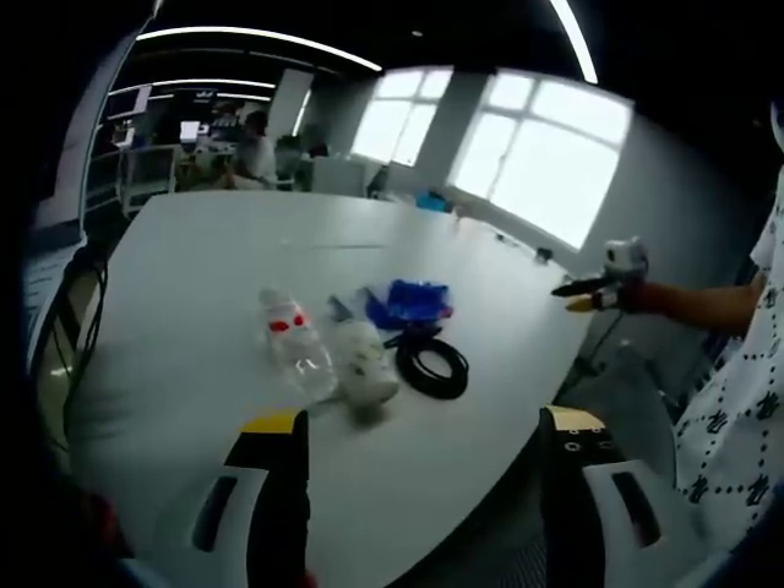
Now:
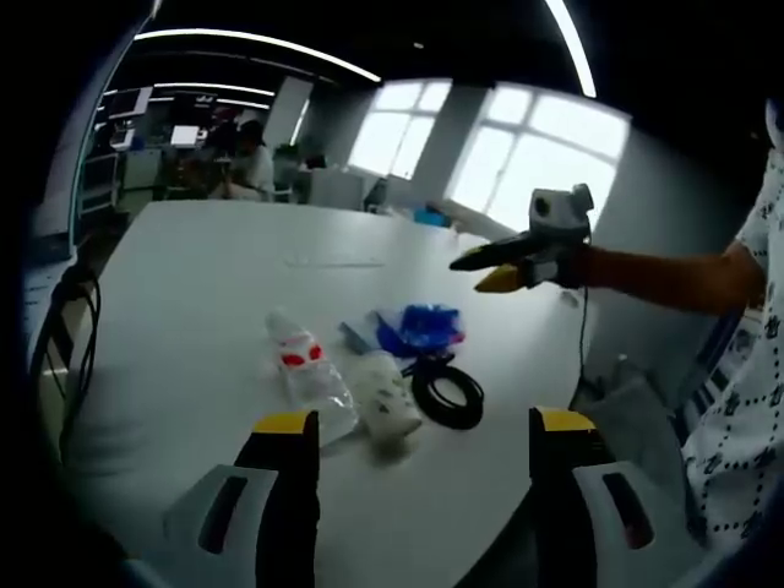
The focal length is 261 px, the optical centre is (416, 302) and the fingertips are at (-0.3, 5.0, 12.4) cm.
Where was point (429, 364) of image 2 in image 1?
[415, 337]
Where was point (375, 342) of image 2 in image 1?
[363, 315]
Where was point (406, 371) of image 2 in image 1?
[390, 343]
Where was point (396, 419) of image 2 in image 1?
[373, 383]
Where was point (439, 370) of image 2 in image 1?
[425, 343]
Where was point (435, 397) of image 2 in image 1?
[419, 368]
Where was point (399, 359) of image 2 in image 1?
[385, 331]
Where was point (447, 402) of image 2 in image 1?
[431, 373]
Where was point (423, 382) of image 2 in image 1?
[407, 354]
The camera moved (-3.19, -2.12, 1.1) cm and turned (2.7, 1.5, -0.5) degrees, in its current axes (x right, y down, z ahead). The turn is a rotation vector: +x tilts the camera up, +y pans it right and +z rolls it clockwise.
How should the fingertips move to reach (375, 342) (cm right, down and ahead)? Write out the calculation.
Same point in image 1: (363, 315)
Lens distortion: small
Corrected for the turn = (363, 315) rotated by (-2.7, -1.5, 0.5) degrees = (355, 327)
Parallax in x = 355 - 375 = -20 px
Pixels from centre = 355 - 416 = -61 px
Depth = (focal length * move right - pixels from centre * move ahead) / parallax = (261 * (-3.19) - (-61) * 1.1) / (-20) = (-832.59 - (-67.1)) / (-20) = -765.49 / (-20) = 38.3 cm
Right of the camera ~ -6.2 cm
Down from the camera ~ 5.9 cm
From the fingertips = (right, down, depth) - fingertips = (-6.2, 5.9, 38.3) - (-0.3, 5.0, 12.4) = (-5.9, 0.9, 25.9) cm
Would closing now pinch that exact spot? no
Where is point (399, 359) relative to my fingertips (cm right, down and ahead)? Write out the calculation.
Same point in image 1: (385, 331)
Lens distortion: small
Corrected for the turn = (385, 331) rotated by (-2.7, -1.5, 0.5) degrees = (378, 343)
Parallax in x = 378 - 399 = -21 px
Pixels from centre = 378 - 416 = -38 px
Depth = (focal length * move right - pixels from centre * move ahead) / parallax = (261 * (-3.19) - (-38) * 1.1) / (-21) = (-832.59 - (-41.8)) / (-21) = -790.79 / (-21) = 37.7 cm
Right of the camera = (x - centre x) * depth / focal length = (399 - 416) * 37.7 / 261 = -2.5 cm
Down from the camera = (y - centre y) * depth / focal length = (359 - 302) * 37.7 / 261 = 8.2 cm
From the fingertips = (right, down, depth) - fingertips = (-2.5, 8.2, 37.7) - (-0.3, 5.0, 12.4) = (-2.2, 3.2, 25.3) cm
Would closing now pinch that exact spot? no
